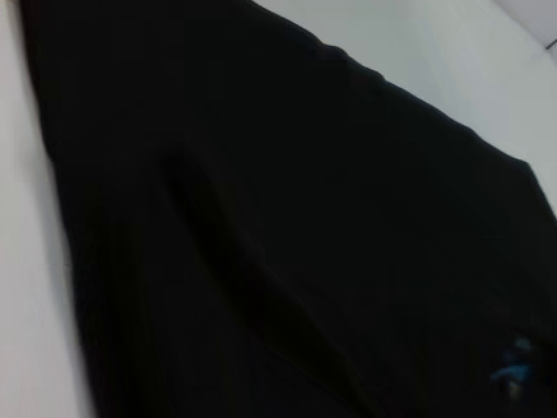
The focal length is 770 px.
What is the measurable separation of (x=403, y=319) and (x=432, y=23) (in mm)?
455

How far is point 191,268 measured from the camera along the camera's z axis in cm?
28.7

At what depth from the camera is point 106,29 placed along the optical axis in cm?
34.5

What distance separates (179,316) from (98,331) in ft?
0.10

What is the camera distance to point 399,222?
44.6cm

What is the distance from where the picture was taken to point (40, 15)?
31.7 centimetres

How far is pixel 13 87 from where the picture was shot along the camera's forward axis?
28.6 cm

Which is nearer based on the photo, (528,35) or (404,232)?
(404,232)

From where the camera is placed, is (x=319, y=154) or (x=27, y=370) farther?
(x=319, y=154)

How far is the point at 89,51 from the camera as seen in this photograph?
32.6cm

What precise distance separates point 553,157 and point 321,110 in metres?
0.42

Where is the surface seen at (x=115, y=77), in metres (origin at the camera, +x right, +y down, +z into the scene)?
(-0.068, -0.055, 0.328)

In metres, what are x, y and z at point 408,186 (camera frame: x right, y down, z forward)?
(0.081, -0.014, 0.488)

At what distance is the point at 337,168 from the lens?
43.1cm

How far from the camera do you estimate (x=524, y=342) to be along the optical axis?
465 mm

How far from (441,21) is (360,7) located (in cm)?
18.8

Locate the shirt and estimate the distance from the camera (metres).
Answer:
(342, 256), 0.378 metres

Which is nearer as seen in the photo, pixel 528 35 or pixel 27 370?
pixel 27 370
